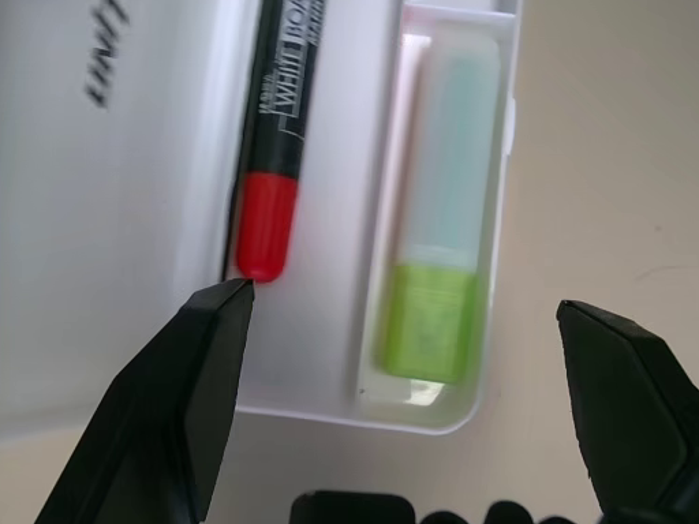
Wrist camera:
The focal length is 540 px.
the pale green highlighter at pixel (432, 307) depth value (inches): 6.4
the pale green highlighter at pixel (432, 307) grasp width (inches): 1.0
est. length of the pale green highlighter at pixel (432, 307) (inches): 4.7
